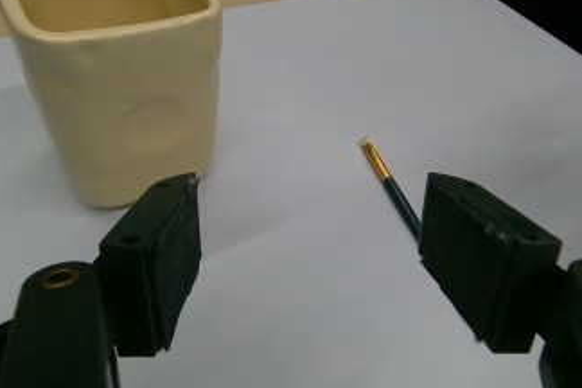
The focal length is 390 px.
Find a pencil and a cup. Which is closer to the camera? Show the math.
Pencil: at (397, 196), depth ~ 26.6 cm
Cup: at (119, 45), depth ~ 14.7 cm
Comparison: 14.7 < 26.6
Closer: cup
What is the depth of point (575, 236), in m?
0.283
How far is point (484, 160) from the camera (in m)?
0.315
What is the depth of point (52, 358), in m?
0.054
